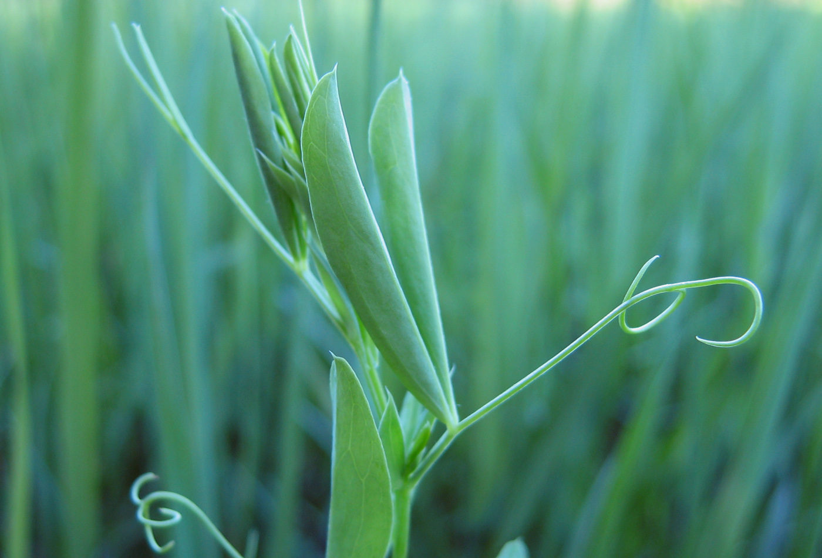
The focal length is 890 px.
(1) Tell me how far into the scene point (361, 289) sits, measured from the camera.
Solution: around 102 mm
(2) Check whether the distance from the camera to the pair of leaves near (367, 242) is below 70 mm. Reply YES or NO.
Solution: NO
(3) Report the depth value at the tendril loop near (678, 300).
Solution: around 103 mm
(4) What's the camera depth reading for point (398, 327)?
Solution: around 105 mm
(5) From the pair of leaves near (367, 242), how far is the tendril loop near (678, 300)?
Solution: around 37 mm
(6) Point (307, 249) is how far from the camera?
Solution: around 123 mm
